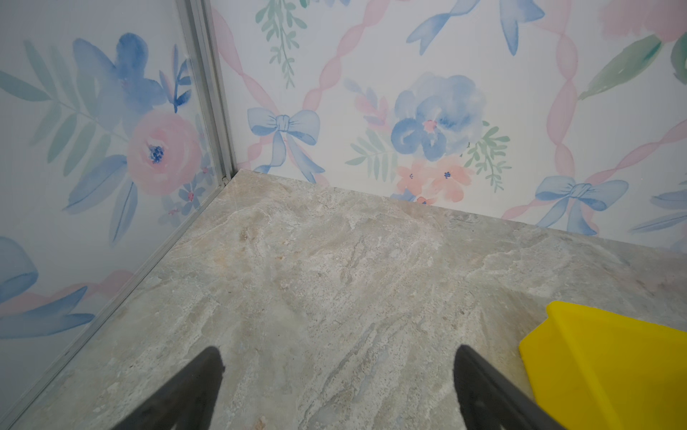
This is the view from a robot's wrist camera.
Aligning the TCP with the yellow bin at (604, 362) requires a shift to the right.
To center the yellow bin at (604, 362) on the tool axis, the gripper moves 0.299 meters right and 0.166 meters down.
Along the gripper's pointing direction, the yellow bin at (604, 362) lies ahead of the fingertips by 0.108 meters.
